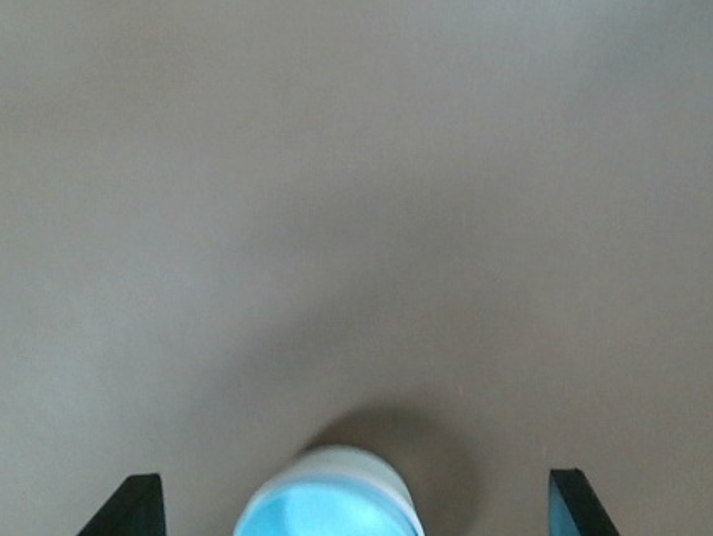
the depth at pixel (9, 27)? -> Roughly 0.401 m
depth from camera for pixel (535, 100) -> Roughly 0.366 m
distance from camera to pixel (219, 235)? -> Roughly 0.415 m
What is the distance between the camera and pixel (270, 245)? -> Roughly 0.412 m
